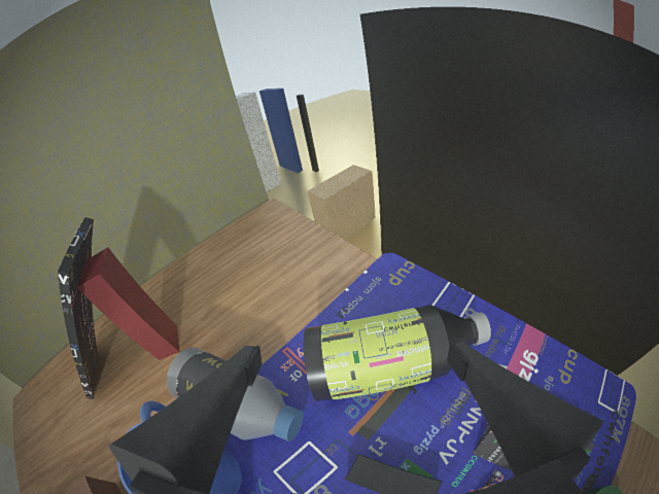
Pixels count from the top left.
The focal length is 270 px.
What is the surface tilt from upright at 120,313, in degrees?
0
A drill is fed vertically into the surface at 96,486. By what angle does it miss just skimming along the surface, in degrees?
1
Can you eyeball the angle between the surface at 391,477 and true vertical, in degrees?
90
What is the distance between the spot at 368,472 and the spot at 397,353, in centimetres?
11
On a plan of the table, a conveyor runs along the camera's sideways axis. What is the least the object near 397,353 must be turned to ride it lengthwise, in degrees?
5
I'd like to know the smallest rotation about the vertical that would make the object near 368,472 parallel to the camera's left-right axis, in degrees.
27
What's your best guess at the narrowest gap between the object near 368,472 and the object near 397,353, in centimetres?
5
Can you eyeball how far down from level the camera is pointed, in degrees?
43
